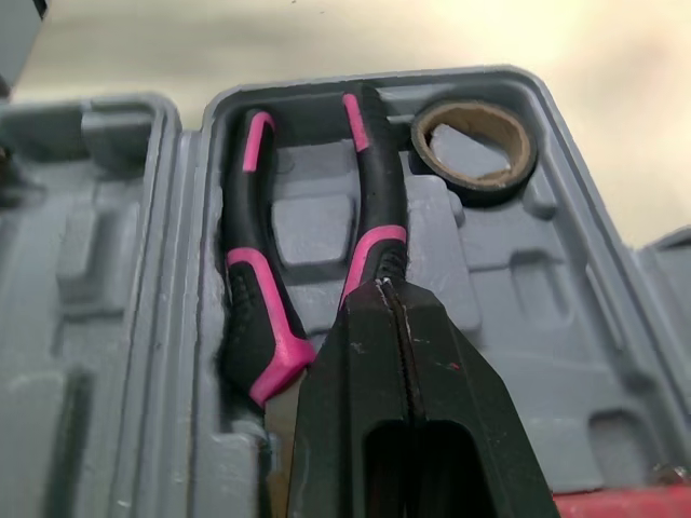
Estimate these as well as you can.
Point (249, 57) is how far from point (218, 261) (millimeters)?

106mm.

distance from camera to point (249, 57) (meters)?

0.181m.

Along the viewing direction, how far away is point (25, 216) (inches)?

5.3in.

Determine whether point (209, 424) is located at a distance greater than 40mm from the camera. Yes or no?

Yes.

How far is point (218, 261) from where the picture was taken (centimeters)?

12.1cm.

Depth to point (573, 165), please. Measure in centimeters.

13.1cm.

